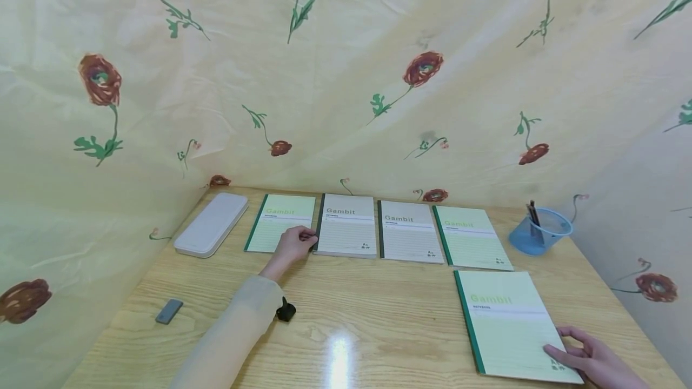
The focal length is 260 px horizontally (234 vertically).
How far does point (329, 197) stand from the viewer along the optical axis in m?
0.724

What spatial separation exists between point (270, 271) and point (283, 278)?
3.98 inches

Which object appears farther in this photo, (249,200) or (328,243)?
(249,200)

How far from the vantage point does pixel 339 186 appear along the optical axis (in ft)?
2.429

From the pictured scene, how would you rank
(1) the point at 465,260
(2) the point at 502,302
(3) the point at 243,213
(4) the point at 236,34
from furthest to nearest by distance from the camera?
(3) the point at 243,213 > (1) the point at 465,260 > (2) the point at 502,302 > (4) the point at 236,34

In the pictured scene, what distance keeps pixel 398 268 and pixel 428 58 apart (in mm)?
472

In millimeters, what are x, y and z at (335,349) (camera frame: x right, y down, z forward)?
(-4, 300, 446)

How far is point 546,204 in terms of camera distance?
2.330 feet

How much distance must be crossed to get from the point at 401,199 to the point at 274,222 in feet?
1.197

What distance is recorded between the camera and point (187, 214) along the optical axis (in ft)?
2.182

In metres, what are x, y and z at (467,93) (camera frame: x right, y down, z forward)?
(0.255, -0.221, 0.501)

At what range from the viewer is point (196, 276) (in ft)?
1.794

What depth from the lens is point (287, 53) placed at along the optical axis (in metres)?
0.468

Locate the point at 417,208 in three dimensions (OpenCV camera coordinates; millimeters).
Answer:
(228, 43, 725)

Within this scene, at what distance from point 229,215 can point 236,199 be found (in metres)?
0.059

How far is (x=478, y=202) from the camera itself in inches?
29.03

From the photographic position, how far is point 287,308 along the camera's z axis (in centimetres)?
47.4

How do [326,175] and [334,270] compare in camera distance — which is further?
[326,175]

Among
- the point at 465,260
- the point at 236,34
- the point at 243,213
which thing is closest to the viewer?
the point at 236,34

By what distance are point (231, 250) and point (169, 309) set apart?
167 millimetres

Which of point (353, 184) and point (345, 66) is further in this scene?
point (353, 184)

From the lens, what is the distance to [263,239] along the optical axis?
0.621 metres

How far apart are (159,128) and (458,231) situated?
0.710 m
